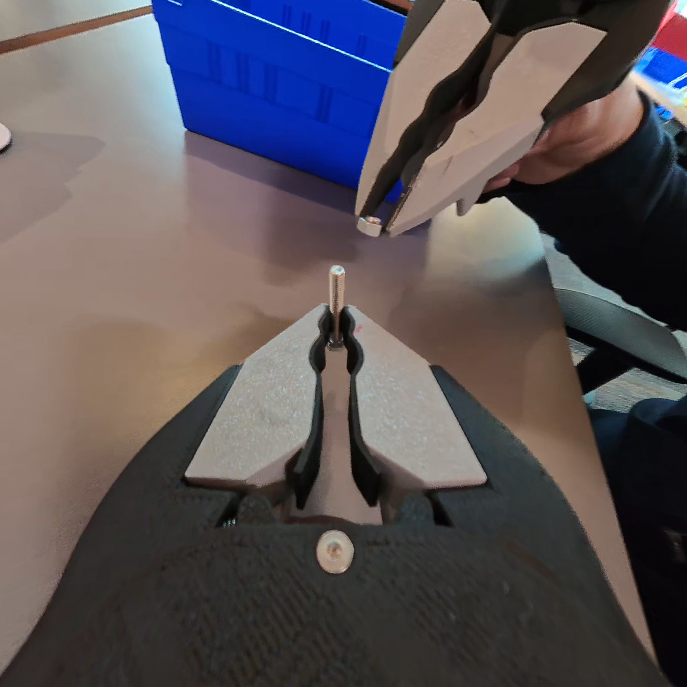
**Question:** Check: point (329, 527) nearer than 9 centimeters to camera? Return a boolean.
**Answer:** true

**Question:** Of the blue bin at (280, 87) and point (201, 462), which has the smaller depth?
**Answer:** point (201, 462)

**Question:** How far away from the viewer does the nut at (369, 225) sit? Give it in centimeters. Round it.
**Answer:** 12

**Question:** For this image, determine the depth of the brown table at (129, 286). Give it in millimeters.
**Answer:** 191

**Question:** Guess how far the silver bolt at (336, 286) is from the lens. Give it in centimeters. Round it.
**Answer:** 12

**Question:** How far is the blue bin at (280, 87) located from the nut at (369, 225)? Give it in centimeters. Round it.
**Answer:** 22

